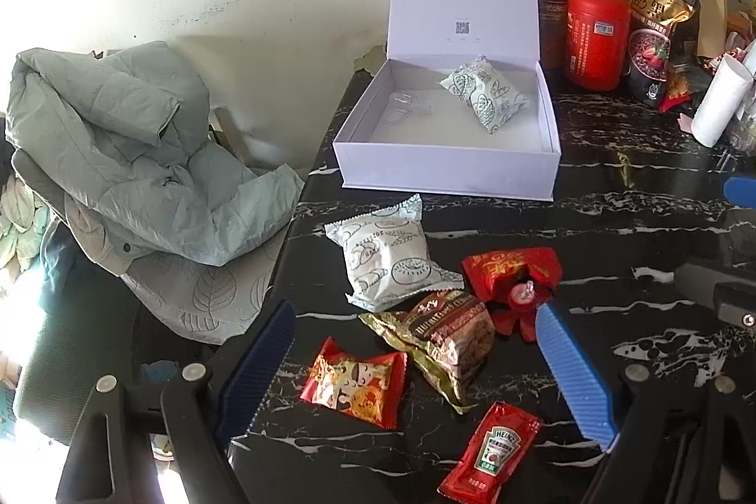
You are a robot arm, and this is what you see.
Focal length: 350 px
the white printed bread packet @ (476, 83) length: 9.1 centimetres.
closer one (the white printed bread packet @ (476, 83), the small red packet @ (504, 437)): The small red packet.
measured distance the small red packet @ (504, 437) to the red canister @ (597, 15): 51.5 centimetres.
